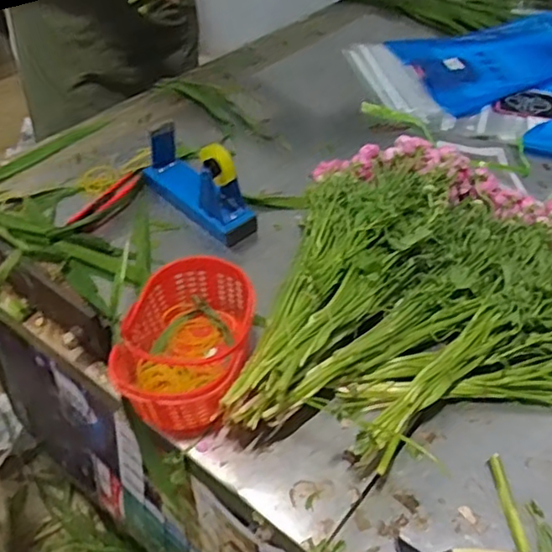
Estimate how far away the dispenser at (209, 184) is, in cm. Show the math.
Endpoints: (149, 139), (257, 221)
Actual span ≈ 20.5 cm
Apparent span = sqrt((257 - 149)^2 + (221 - 139)^2) = 136 px
Focal length ≈ 610 px
Depth = focal length * actual span / apparent span = 610 * 20.5 / 136 = 91.9 cm
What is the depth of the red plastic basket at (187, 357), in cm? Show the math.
Endpoints: (224, 259), (144, 422)
Actual span ≈ 21.3 cm
Apparent span = sqrt((224 - 144)^2 + (422 - 259)^2) = 182 px
Depth = focal length * actual span / apparent span = 610 * 21.3 / 182 = 71.4 cm
